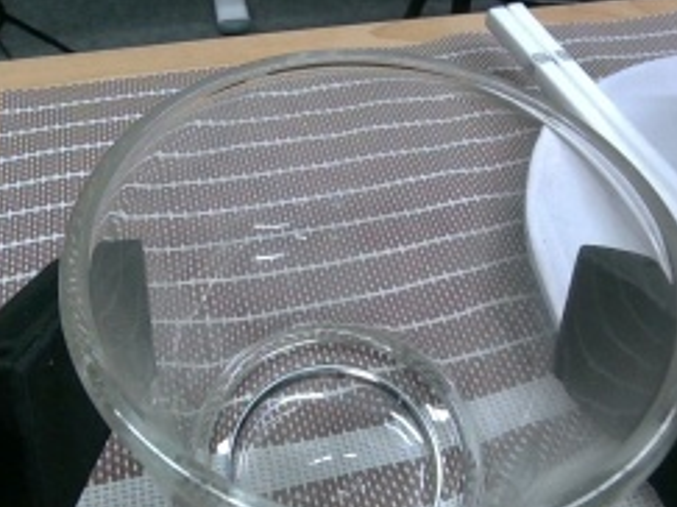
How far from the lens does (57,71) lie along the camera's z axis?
223mm

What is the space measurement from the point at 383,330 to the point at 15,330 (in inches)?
3.58

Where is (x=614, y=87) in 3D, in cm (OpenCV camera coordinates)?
(9.6, -5.8, 21.9)

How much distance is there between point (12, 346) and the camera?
6.8 cm

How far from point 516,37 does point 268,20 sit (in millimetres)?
1181

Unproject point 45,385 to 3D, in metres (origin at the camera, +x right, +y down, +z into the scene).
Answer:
(-0.036, 0.016, 0.070)

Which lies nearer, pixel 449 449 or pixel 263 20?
pixel 449 449

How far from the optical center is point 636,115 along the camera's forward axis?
21.6 cm

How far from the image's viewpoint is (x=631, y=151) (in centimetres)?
18.2

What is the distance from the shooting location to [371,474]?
0.13 meters

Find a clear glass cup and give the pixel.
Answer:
(341, 416)

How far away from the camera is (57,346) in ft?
0.24

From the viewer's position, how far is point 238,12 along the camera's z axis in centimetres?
127.7

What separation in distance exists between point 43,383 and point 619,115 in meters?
0.18

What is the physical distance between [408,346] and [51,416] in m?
0.09

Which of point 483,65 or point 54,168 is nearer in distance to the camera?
point 54,168

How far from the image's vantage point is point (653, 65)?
0.23 meters

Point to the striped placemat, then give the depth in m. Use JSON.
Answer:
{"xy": [32, 188], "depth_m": 0.186}

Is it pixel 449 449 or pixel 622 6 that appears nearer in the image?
pixel 449 449
